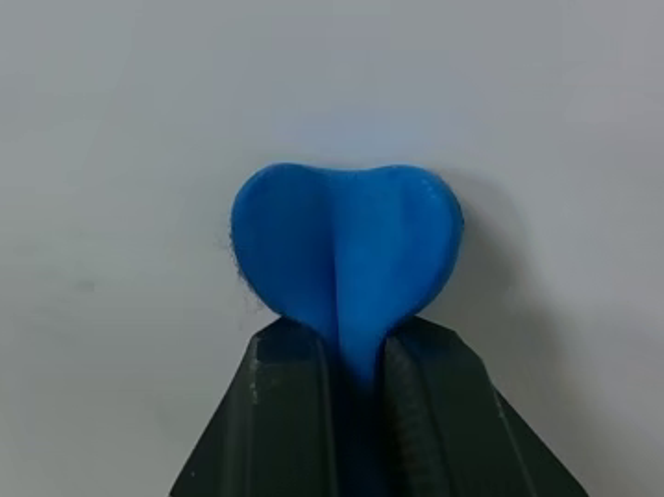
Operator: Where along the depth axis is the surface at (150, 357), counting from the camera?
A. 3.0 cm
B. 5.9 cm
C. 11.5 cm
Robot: C
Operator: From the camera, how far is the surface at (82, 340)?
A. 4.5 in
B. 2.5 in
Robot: A
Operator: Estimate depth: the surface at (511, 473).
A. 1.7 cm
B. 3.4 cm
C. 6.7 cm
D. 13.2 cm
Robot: C
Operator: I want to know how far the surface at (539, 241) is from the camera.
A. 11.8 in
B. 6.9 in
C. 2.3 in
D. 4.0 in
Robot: D
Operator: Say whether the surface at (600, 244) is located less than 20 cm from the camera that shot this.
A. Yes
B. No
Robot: A
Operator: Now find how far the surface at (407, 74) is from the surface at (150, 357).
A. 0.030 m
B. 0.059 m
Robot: B
